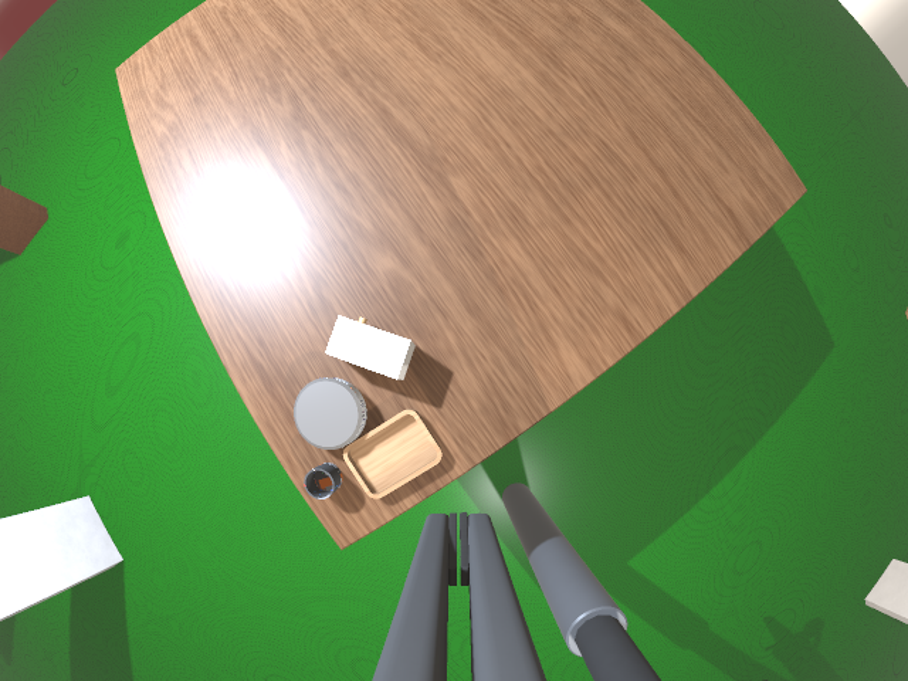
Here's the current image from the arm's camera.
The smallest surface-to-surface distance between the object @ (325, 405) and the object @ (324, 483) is 2.2 centimeters.
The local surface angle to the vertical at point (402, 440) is 90 deg.
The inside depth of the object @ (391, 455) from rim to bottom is 1.5 centimeters.
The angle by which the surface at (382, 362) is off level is 0 deg.
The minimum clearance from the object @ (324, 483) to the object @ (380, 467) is 1.8 centimeters.
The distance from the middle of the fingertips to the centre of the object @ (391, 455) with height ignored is 8.6 centimeters.
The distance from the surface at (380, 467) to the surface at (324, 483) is 7.6 centimeters.
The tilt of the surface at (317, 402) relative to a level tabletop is 0 deg.
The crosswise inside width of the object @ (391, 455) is 6.3 centimeters.
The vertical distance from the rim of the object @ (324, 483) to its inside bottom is 3.4 centimeters.
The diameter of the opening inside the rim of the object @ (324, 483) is 3.3 centimeters.
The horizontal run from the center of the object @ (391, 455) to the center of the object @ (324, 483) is 9.1 centimeters.
